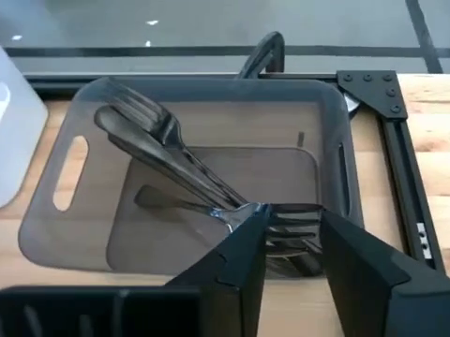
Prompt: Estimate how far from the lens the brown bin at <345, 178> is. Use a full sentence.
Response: Judging by eye, the brown bin at <345, 178> is 10.0 inches from the camera.

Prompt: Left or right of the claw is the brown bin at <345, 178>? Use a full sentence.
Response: To bring the tool in line with the brown bin at <345, 178>, nudge it right.

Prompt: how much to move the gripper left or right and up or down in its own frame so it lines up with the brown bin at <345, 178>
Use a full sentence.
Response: Aligning the claw with the brown bin at <345, 178> in the gripper's own frame takes 2.1 inches right and 1.6 inches down.

